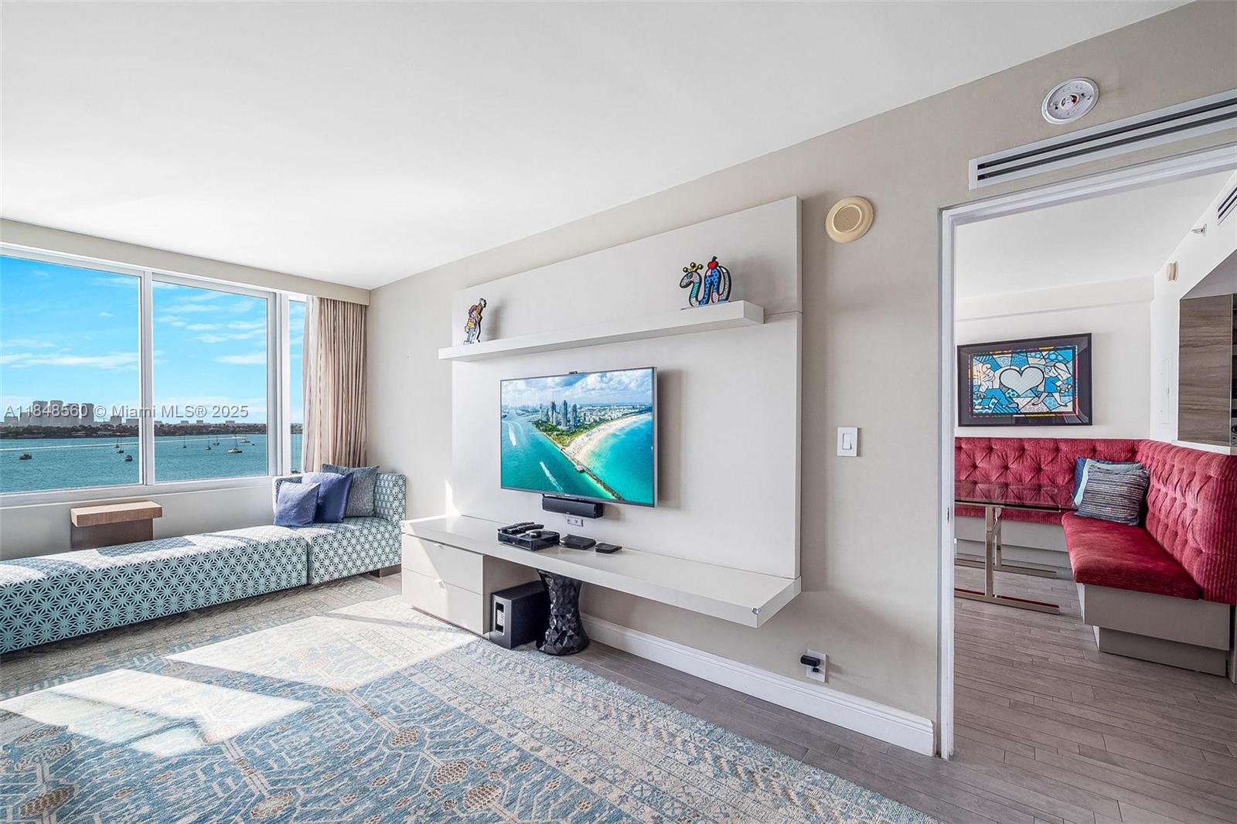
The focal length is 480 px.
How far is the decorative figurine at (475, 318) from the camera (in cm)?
314.8
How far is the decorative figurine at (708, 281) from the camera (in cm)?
211.9
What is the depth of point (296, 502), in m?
3.716
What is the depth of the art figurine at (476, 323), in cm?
314.8
